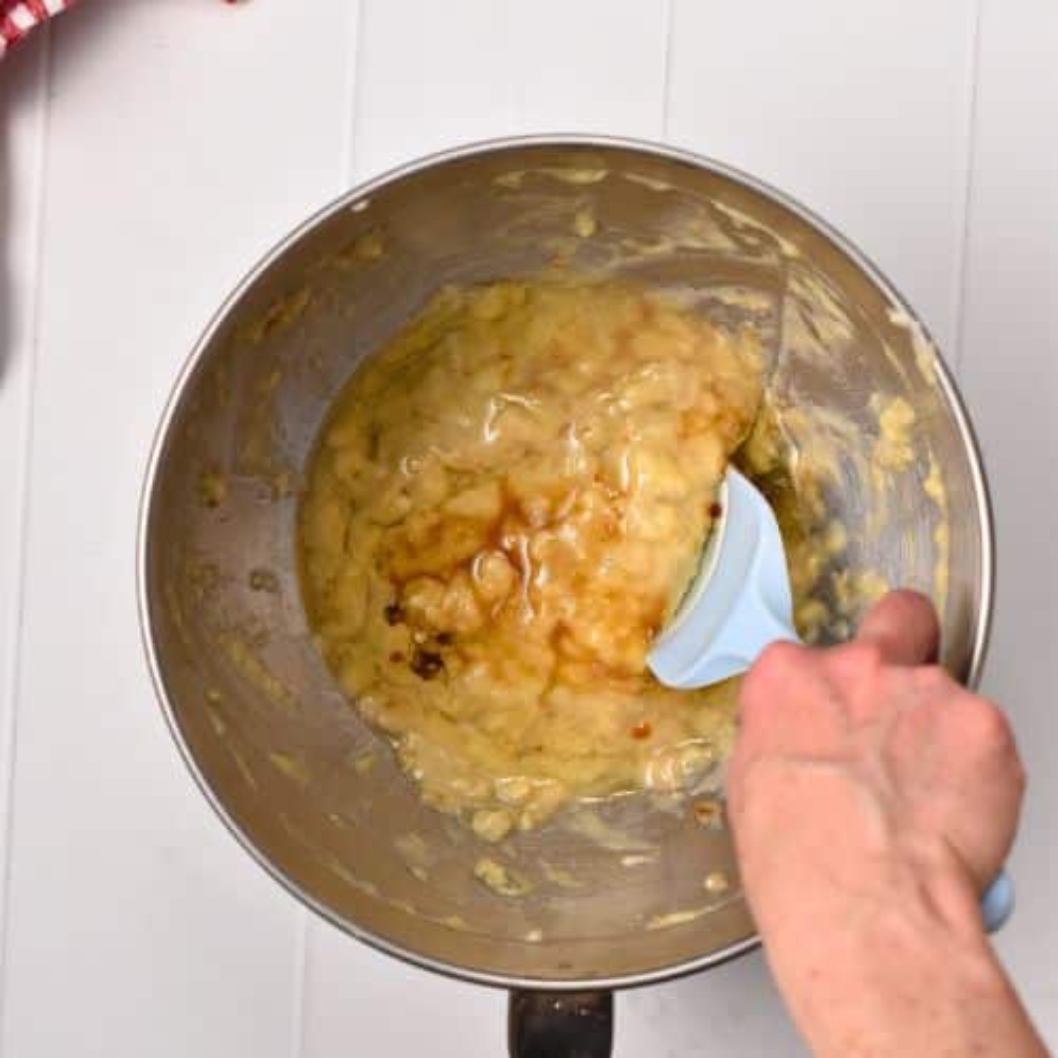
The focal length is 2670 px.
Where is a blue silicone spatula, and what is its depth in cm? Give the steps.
Position in the image: (750, 616)
Opposite edges: (703, 553), (991, 929)
Size in the image = sqrt((991 - 703)^2 + (929 - 553)^2) = 474 px
Physical size ≈ 13.2 cm
Distance from the camera = focal length * physical size / size in the image = 2670 * 13.2 / 474 = 74.4 cm
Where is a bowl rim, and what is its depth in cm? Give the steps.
Position in the image: (345, 204)
Opposite edges: (263, 864), (771, 185)
Size in the image = sqrt((771 - 263)^2 + (864 - 185)^2) = 848 px
Physical size ≈ 21.7 cm
Distance from the camera = focal length * physical size / size in the image = 2670 * 21.7 / 848 = 68.3 cm
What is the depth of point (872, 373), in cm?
74.3
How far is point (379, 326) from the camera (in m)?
0.77
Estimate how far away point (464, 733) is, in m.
0.78
